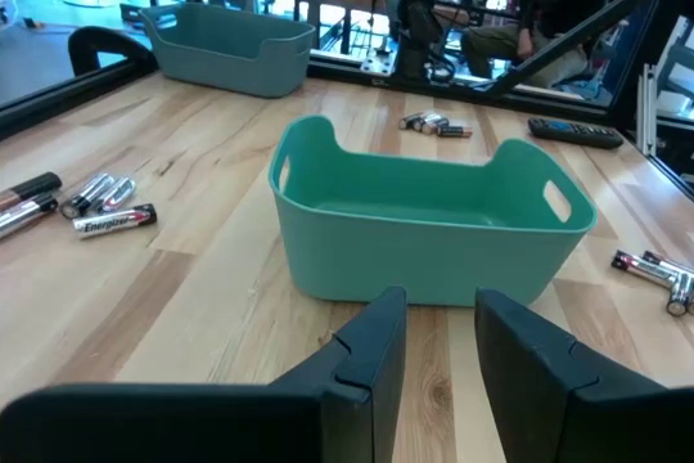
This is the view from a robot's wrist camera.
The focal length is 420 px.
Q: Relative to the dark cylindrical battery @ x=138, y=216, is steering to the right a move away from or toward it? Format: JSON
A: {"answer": "away from"}
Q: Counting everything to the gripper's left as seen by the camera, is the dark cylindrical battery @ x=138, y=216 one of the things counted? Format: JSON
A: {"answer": "yes"}
